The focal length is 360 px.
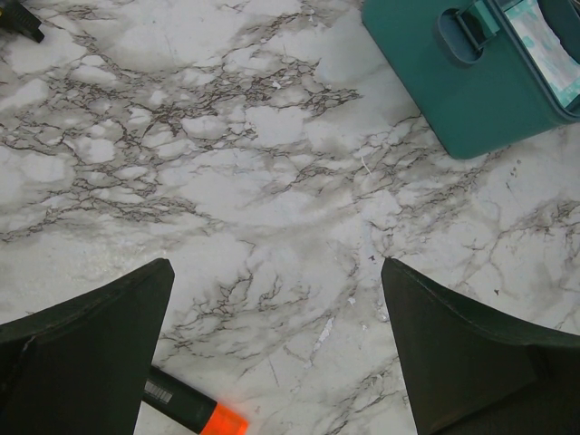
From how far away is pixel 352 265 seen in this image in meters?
0.347

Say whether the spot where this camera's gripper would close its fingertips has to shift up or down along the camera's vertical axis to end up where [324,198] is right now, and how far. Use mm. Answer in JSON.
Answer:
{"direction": "up", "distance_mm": 42}

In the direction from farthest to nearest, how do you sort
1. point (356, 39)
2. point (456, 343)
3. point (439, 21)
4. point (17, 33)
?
point (356, 39) → point (17, 33) → point (439, 21) → point (456, 343)

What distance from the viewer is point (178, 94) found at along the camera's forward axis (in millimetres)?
324

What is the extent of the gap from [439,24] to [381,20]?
0.343ft

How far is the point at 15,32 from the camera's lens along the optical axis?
0.970 feet

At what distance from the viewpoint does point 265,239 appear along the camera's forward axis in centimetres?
32.8

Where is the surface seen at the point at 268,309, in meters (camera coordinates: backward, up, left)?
(-0.321, -0.079, 0.022)

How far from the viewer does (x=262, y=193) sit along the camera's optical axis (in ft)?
1.091

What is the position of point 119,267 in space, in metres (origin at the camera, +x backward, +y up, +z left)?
(-0.294, -0.038, 0.145)

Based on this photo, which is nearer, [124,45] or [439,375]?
[439,375]

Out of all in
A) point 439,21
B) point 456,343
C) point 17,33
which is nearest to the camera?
point 456,343

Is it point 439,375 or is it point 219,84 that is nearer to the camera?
point 439,375

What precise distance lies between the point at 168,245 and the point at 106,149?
97 mm

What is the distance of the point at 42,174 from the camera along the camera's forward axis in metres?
0.288

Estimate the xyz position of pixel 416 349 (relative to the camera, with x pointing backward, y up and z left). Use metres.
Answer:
(-0.110, -0.040, -0.038)

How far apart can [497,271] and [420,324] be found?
34.0cm

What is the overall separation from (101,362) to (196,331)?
8.62 inches

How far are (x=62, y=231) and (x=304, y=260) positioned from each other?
0.677 feet

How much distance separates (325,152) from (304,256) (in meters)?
0.106

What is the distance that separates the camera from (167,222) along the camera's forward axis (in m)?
0.308

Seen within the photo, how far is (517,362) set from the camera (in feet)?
0.201

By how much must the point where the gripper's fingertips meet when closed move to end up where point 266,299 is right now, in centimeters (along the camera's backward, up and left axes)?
(-17.3, -5.1, 1.7)

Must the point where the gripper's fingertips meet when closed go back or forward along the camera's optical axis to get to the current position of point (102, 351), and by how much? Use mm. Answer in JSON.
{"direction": "back", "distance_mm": 54}

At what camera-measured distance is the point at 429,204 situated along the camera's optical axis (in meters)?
0.377

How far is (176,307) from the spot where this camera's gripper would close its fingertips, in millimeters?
186

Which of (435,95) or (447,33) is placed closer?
(447,33)
